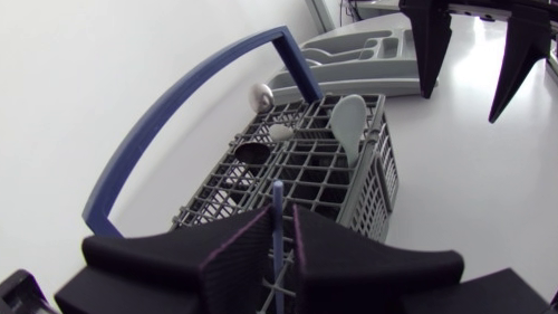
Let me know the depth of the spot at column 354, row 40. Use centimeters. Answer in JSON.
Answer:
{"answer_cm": 60.1}
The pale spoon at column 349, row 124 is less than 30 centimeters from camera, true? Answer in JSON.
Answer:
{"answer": true}
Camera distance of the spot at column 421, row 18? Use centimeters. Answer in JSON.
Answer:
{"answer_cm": 16.1}
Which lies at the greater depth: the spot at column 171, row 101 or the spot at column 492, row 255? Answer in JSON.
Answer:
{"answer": "spot at column 492, row 255"}
